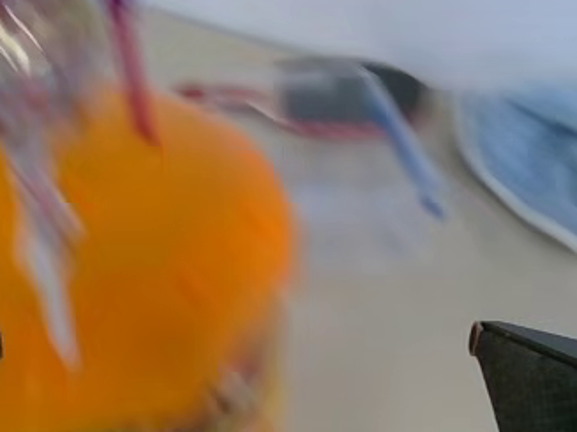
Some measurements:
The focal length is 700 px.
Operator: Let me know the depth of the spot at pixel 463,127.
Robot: Roughly 55.0 centimetres.
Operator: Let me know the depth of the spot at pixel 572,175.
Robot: Roughly 48.5 centimetres.
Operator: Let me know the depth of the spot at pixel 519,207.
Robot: Roughly 44.9 centimetres.
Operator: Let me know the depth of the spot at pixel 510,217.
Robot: Roughly 46.1 centimetres.
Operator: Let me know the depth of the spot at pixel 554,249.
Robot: Roughly 43.8 centimetres.
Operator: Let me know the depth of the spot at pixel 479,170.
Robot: Roughly 48.9 centimetres.
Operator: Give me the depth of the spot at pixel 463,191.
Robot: Roughly 48.6 centimetres.
